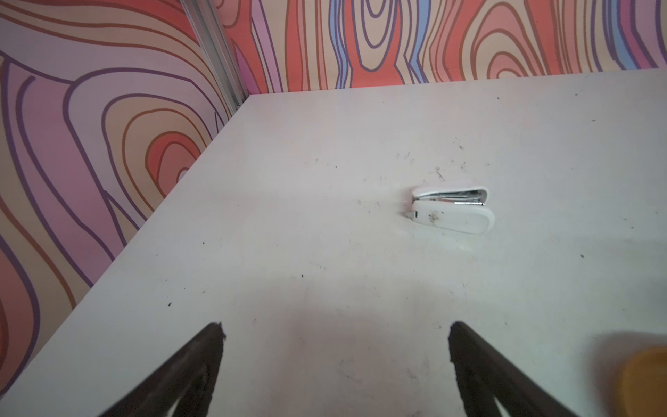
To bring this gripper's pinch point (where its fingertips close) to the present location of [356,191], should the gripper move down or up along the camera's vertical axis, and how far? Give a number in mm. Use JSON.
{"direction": "up", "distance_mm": 64}

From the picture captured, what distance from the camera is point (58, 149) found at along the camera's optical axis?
23.0 centimetres

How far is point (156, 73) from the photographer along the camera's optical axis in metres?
0.321

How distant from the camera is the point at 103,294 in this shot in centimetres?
20.2

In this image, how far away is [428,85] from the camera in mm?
363

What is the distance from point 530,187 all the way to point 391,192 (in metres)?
0.123

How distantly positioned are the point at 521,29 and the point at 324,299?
44.2 cm

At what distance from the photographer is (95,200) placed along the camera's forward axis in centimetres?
25.9

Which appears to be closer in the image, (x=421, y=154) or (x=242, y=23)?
(x=421, y=154)

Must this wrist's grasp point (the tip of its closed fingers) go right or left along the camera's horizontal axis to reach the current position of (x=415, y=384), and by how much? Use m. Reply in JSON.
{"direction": "right", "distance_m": 0.047}

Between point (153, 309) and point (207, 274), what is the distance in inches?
1.73

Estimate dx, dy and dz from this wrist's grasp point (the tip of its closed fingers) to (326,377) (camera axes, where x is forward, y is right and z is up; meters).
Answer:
(0.048, -0.004, -0.047)

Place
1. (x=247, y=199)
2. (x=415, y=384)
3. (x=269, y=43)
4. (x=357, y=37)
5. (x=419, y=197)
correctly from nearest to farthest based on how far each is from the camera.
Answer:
(x=415, y=384) → (x=419, y=197) → (x=247, y=199) → (x=357, y=37) → (x=269, y=43)

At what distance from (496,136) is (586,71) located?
0.817 ft

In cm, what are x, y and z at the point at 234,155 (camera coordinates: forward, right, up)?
(31.3, -13.4, 6.3)

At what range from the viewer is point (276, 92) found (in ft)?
1.517

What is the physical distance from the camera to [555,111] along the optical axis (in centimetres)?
27.8

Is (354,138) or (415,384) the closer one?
(415,384)

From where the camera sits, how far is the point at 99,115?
0.262 m

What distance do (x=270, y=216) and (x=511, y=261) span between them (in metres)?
0.205

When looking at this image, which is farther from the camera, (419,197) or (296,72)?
(296,72)

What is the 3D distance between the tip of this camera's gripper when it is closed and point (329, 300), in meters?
0.078

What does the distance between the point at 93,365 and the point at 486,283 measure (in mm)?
282

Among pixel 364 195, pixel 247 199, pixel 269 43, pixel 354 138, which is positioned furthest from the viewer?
pixel 269 43

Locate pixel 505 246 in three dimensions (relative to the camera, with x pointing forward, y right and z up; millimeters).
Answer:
(179, 131, -29)

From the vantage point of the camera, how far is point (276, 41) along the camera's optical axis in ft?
1.323

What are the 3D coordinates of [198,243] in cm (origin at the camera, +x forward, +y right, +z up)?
(22.3, -13.0, -3.4)
